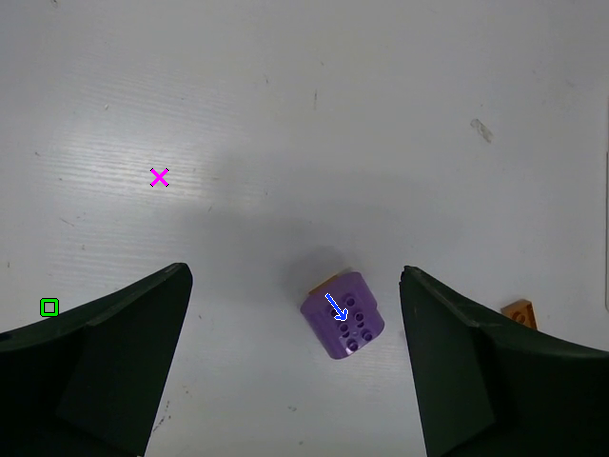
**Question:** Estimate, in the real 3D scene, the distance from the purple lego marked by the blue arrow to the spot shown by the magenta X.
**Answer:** 195 mm

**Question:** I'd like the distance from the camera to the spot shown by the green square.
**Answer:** 306 mm

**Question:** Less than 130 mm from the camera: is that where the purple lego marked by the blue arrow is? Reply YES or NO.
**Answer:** NO

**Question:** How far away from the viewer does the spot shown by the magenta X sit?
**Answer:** 312 mm

